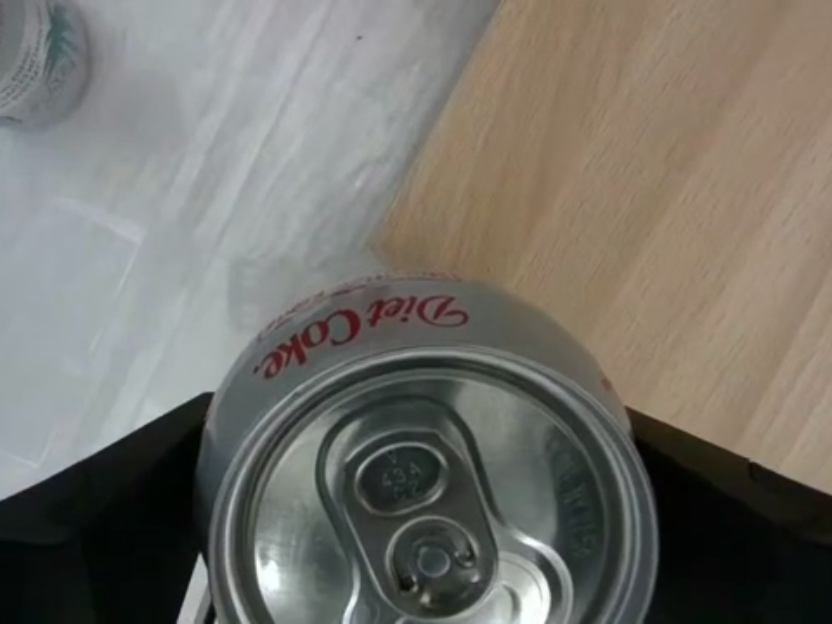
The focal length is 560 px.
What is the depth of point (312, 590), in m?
0.075
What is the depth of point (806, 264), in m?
0.179
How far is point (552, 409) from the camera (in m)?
0.071
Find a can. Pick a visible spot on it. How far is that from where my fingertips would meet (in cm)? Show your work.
Where the fingertips would meet: at (388, 416), depth ≈ 11.0 cm
Can: at (425, 486), depth ≈ 7.3 cm
Forward = object depth - fingertip depth = 7.3 - 11.0 = -3.7 cm
Right of the fingertips ≈ 0.2 cm
Down from the fingertips ≈ 0.3 cm
Distance = √(forward² + right² + down²) = √((-3.7)² + 0.2² + 0.3²) = 3.7 cm
